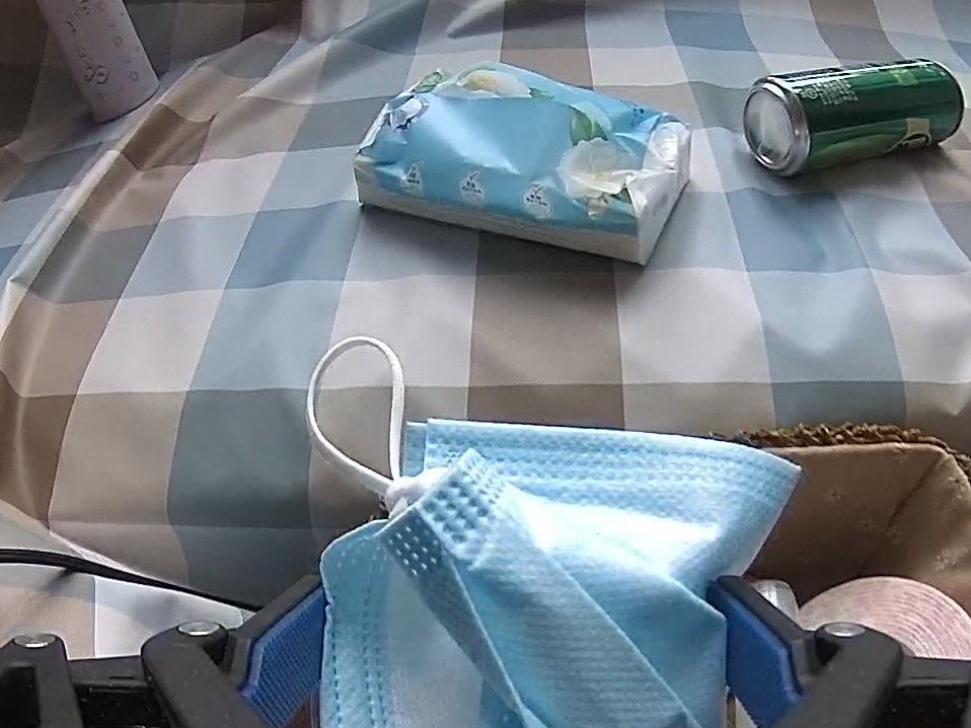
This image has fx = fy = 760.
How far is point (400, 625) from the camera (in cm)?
12.1
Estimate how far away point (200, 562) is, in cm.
28.8
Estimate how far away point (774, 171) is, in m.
0.378
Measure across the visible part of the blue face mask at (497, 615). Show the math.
Actual span ≈ 7.1 cm
Endpoints: (320, 567), (723, 677)
Span in pixels = √((723 - 320)² + (677 - 567)²) = 418 px
